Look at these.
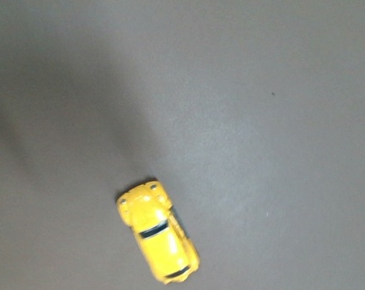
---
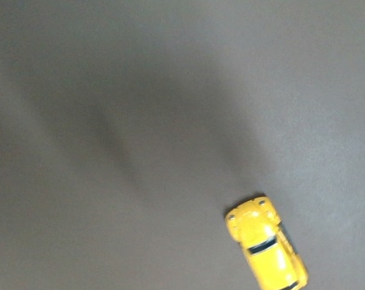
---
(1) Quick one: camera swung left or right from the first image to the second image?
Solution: left
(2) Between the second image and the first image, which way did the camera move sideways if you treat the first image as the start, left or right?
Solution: left
